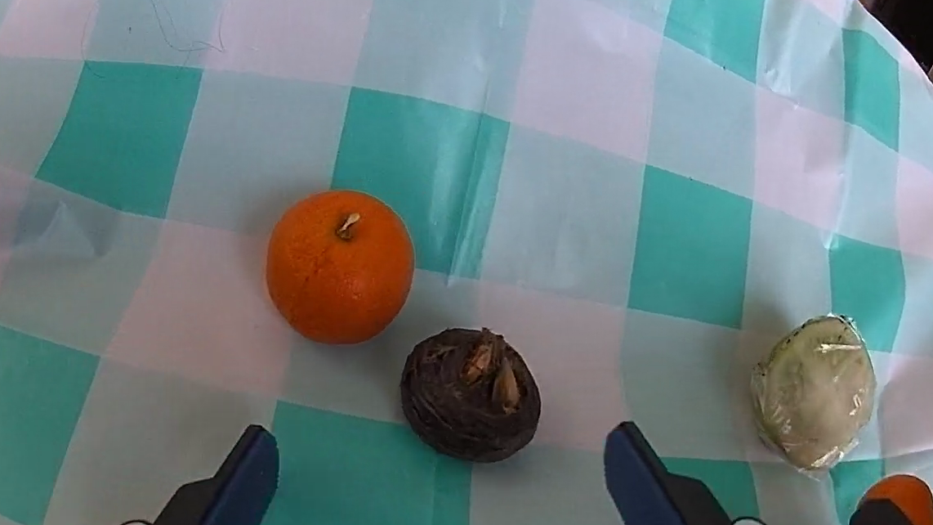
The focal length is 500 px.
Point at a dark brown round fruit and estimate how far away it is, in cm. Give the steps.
Location: (469, 406)
Edge pixels: (400, 395), (539, 395)
Size in pixels = 539 - 400 = 139 px
Physical size ~ 3.8 cm
Depth = focal length * physical size / size in pixels = 500 * 3.8 / 139 = 13.7 cm
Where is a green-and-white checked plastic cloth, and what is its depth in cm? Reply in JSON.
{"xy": [527, 90], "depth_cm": 16.6}
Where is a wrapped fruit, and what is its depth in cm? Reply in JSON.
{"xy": [814, 389], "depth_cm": 14.6}
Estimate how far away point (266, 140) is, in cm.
16.0
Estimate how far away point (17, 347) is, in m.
0.117
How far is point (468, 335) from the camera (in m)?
0.144
